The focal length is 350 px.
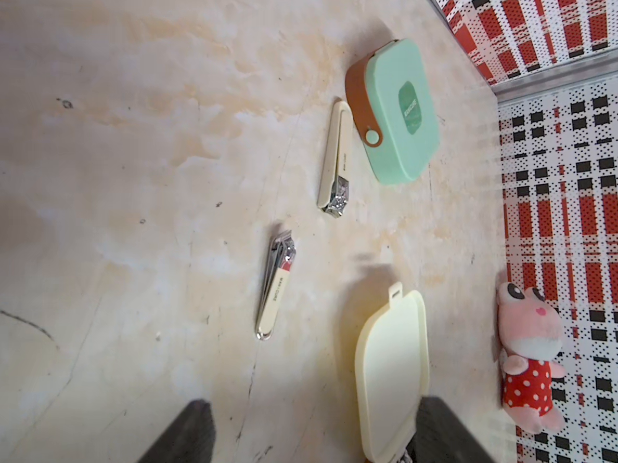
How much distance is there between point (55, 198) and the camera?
0.132 m

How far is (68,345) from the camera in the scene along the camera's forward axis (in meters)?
0.134

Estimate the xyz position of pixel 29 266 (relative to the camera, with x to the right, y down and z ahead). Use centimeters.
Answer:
(-9.9, 1.2, 12.6)

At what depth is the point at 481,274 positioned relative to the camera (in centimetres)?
53.3

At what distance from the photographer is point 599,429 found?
617 millimetres

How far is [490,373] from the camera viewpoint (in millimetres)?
542

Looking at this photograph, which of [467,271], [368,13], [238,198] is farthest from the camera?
[467,271]

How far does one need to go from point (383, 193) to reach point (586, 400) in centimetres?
61.5

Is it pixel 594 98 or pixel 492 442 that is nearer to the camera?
pixel 492 442

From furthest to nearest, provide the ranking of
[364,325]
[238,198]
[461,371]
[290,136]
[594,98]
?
1. [594,98]
2. [461,371]
3. [364,325]
4. [290,136]
5. [238,198]

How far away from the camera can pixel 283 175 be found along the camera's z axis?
0.224 metres

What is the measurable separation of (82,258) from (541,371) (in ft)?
2.061

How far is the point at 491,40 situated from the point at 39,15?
680mm

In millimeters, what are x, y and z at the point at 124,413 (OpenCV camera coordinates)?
(-76, 70, 147)

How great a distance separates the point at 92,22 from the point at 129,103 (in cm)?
3.2

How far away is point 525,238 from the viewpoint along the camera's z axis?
0.704 metres

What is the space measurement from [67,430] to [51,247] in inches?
2.50

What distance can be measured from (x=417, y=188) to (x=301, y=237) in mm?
193

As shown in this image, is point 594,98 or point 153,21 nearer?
point 153,21

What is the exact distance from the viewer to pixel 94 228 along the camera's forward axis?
5.59 inches

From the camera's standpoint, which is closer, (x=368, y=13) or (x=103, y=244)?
(x=103, y=244)

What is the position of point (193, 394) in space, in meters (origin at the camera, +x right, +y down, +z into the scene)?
(-0.055, 0.073, 0.171)

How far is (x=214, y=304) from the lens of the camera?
182 mm
